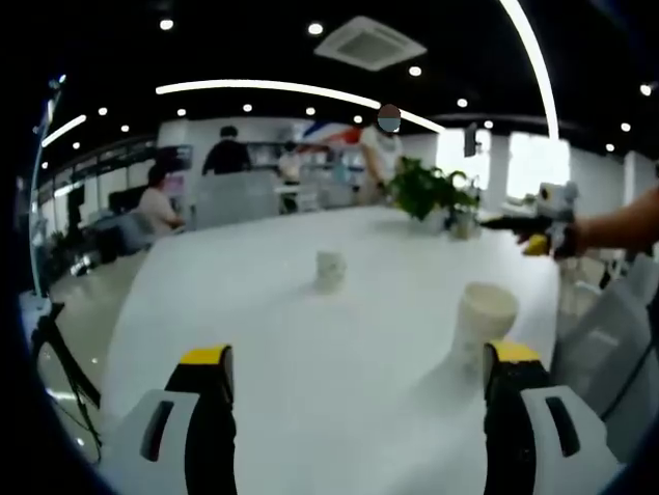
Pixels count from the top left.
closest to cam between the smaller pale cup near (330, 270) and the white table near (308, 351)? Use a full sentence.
Of the white table near (308, 351) and the smaller pale cup near (330, 270), the one nearer the lens is the white table.

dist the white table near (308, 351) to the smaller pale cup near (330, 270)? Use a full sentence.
The direct distance between the white table near (308, 351) and the smaller pale cup near (330, 270) works out to 6.8 inches.

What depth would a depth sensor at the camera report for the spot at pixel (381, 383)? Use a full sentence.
Looking through the camera, the spot at pixel (381, 383) is about 8.7 inches away.

